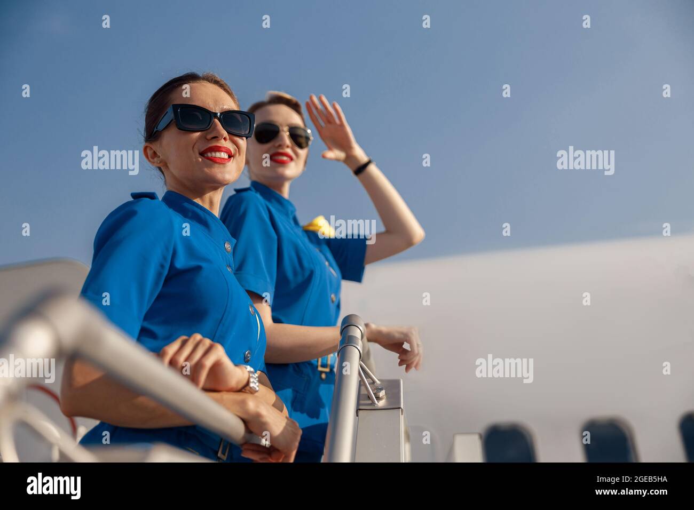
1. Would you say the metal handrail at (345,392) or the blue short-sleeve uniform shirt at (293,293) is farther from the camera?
the blue short-sleeve uniform shirt
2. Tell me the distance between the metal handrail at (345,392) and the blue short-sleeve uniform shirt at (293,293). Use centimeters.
roughly 51.4 centimeters
